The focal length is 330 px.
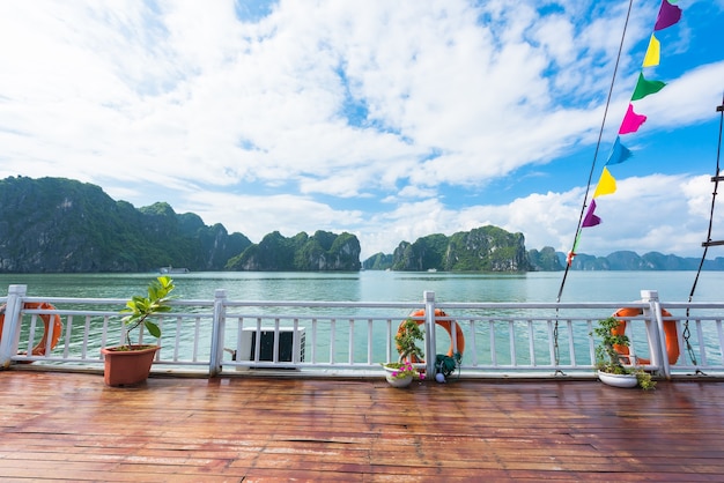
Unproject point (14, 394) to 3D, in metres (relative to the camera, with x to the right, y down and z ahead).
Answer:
(-3.31, 1.46, 3.12)

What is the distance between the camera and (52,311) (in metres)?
3.91

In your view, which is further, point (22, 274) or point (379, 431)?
point (22, 274)

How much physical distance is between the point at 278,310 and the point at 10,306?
48.0 feet

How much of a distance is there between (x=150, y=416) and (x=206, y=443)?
2.62 feet

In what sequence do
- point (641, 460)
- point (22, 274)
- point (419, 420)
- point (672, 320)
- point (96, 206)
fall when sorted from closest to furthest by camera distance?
point (641, 460)
point (419, 420)
point (672, 320)
point (22, 274)
point (96, 206)

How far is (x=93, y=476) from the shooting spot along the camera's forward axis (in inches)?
71.7

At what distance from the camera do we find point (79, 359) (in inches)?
152

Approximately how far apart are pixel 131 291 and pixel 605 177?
34815mm

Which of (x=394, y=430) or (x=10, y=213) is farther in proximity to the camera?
(x=10, y=213)

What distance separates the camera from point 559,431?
95.4 inches

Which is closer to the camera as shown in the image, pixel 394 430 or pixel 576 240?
pixel 394 430

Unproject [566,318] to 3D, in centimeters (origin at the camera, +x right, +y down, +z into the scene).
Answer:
(222, 84, 356)

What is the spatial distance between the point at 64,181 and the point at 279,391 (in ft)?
326

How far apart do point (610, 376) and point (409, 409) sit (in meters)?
2.31

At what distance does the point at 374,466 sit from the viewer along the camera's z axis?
1932mm

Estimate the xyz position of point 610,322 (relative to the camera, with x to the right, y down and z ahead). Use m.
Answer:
(2.80, 0.92, 3.70)

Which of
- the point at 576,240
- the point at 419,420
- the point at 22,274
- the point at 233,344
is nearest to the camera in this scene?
the point at 419,420

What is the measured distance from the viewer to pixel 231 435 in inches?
91.9

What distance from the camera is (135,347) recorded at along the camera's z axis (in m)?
3.79

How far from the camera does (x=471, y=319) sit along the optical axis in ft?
12.2

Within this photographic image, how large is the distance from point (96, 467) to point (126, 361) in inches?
69.7

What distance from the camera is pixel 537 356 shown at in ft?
33.9
